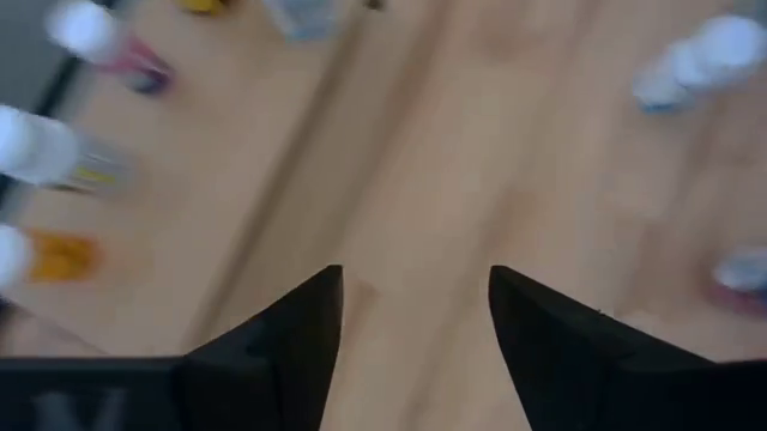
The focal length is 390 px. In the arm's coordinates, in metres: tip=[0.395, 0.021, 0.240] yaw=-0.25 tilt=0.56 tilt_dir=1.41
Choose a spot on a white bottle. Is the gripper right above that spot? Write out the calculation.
White bottle: at (714, 59)
Where the gripper would land: (414, 298)
Offset right in the image ≈ 0.222 m
Offset up in the image ≈ 0.169 m
Image right, in the arm's axes = (cos(yaw), sin(yaw)) = (cos(-0.25), sin(-0.25)) = (0.969, -0.247)
Image up, in the arm's axes = (-sin(yaw), cos(yaw)) = (0.247, 0.969)
Move = offset right × image right + offset up × image up = 0.222 × (0.969, -0.247) + 0.169 × (0.247, 0.969) = (0.257, 0.109) m
New position = tip + move = (0.395, 0.021) + (0.257, 0.109) = (0.652, 0.130) m
Length of the move = √(0.257² + 0.109²) = 0.279 m
Lined up (within 0.02 m)? 0.279 ≥ 0.02, so no
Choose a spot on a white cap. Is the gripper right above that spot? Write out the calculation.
White cap: at (80, 24)
Where the gripper would land: (414, 298)
Offset right in the image ≈ -0.231 m
Offset up in the image ≈ 0.187 m
Image right, in the arm's axes = (cos(yaw), sin(yaw)) = (cos(-0.25), sin(-0.25)) = (0.969, -0.247)
Image up, in the arm's axes = (-sin(yaw), cos(yaw)) = (0.247, 0.969)
Move = offset right × image right + offset up × image up = -0.231 × (0.969, -0.247) + 0.187 × (0.247, 0.969) = (-0.178, 0.238) m
New position = tip + move = (0.395, 0.021) + (-0.178, 0.238) = (0.217, 0.259) m
Length of the move = √((-0.178)² + 0.238²) = 0.297 m
Lined up (within 0.02 m)? 0.297 ≥ 0.02, so no
